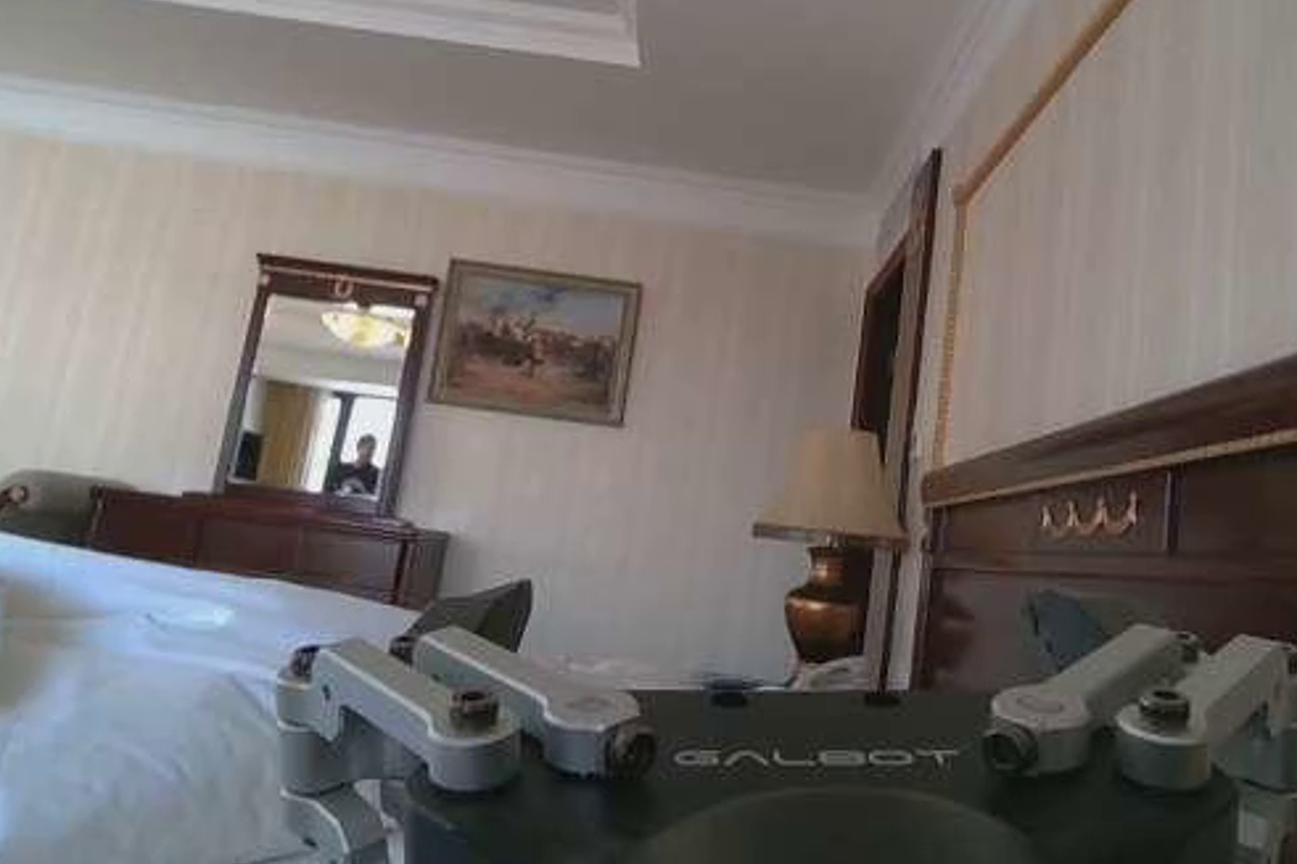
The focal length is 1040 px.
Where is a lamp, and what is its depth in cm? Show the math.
Location: (833, 503)
Edges: (800, 439), (860, 633)
Apparent span = sqrt((860 - 800)^2 + (633 - 439)^2) = 203 px
Actual span: about 56.7 cm
Distance = focal length * actual span / apparent span = 1040 * 56.7 / 203 = 290.5 cm
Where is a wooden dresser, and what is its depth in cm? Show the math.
Location: (376, 556)
Edges: (96, 506), (441, 569)
Apparent span = sqrt((441 - 96)^2 + (569 - 506)^2) = 351 px
Actual span: about 122.5 cm
Distance = focal length * actual span / apparent span = 1040 * 122.5 / 351 = 363.0 cm
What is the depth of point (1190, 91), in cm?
149.5
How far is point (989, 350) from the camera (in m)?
2.369
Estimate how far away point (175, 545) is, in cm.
364.5
